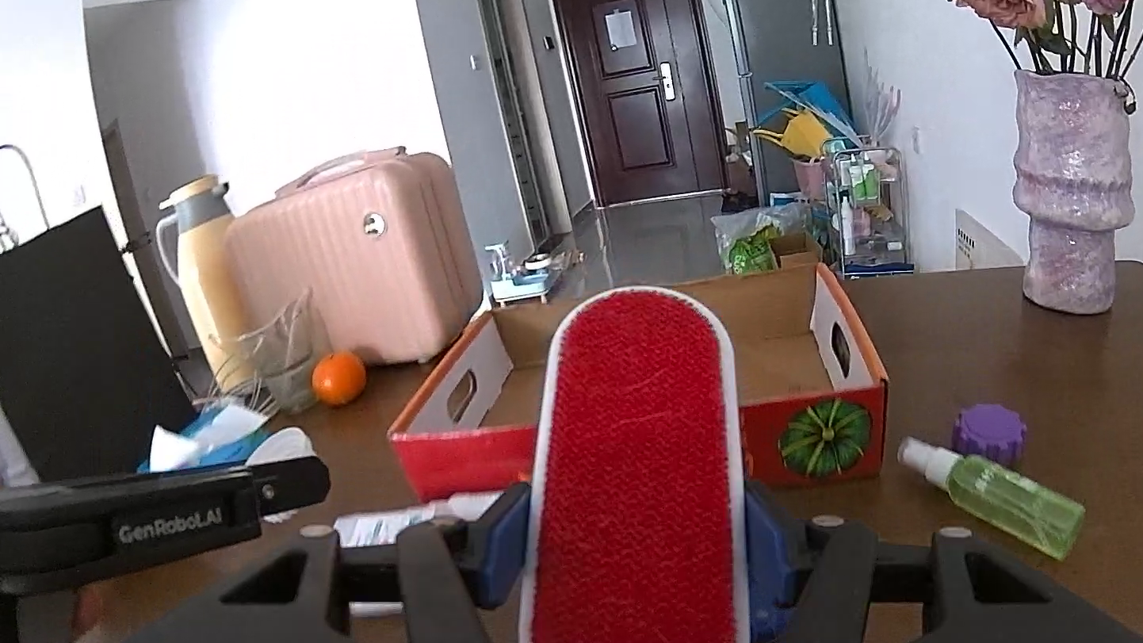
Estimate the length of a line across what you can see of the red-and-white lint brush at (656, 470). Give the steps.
Real span ≈ 4.8 cm
Edge pixels: (533, 470), (743, 470)
Span in pixels = 743 − 533 = 210 px
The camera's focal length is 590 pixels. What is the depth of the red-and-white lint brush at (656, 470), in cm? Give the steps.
Distance = focal length × real span ÷ span in pixels = 590 × 4.8 ÷ 210 = 13.5 cm
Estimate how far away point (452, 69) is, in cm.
279.0
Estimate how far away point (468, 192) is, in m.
2.943
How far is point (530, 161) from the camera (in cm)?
385.7
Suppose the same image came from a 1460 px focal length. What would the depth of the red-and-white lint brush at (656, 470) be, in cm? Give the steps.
Distance = focal length × real span ÷ span in pixels = 1460 × 4.8 ÷ 210 = 33.4 cm
